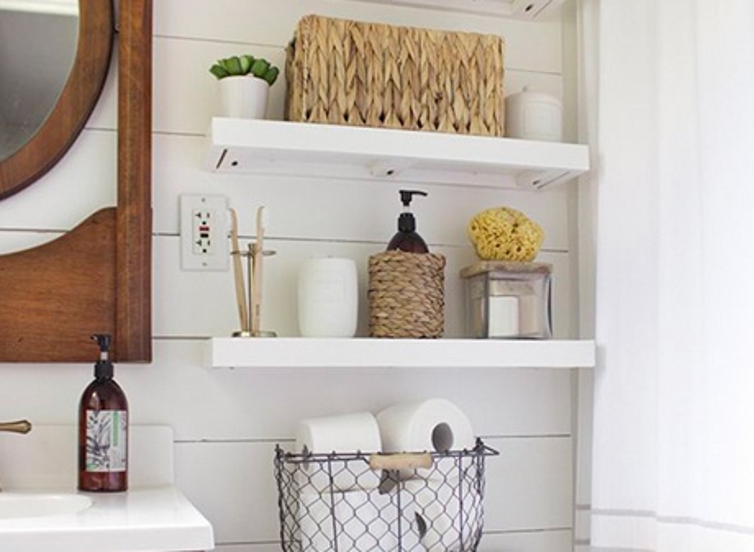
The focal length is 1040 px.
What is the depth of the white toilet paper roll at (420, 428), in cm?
159.2
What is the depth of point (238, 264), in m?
1.60
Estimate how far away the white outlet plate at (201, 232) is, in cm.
168.4
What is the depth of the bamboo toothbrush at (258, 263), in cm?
159.4
